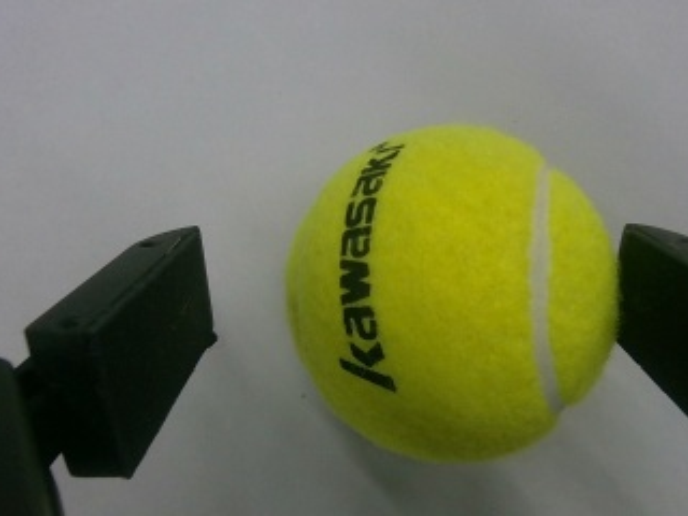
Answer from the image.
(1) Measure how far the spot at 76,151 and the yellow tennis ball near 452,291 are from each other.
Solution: Straight line: 13.3 centimetres.
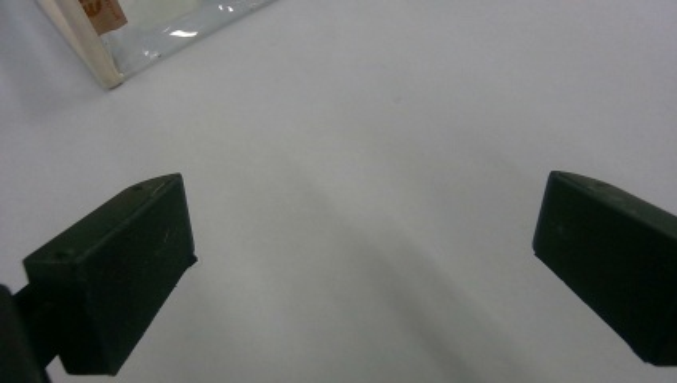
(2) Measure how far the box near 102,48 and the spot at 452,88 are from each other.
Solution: Straight line: 18.5 centimetres.
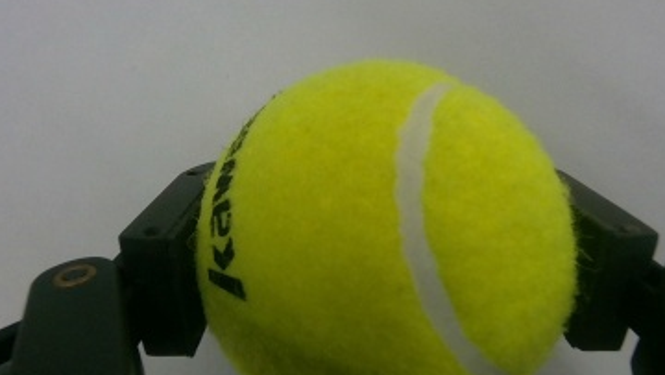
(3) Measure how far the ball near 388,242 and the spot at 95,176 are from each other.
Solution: Straight line: 9.8 centimetres.
